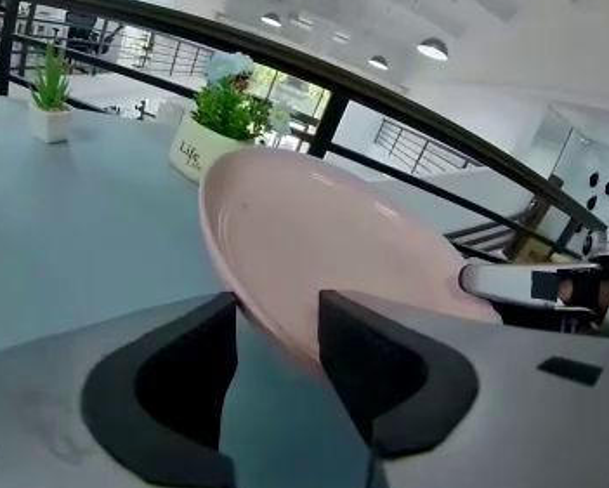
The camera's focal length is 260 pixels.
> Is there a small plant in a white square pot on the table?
Yes, there is.
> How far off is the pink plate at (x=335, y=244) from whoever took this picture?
approximately 19.1cm
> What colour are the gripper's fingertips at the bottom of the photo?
Black
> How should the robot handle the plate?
Grip it firmly but gently by the rim and keep it clear of the flower pot so that nothing gets knocked over.
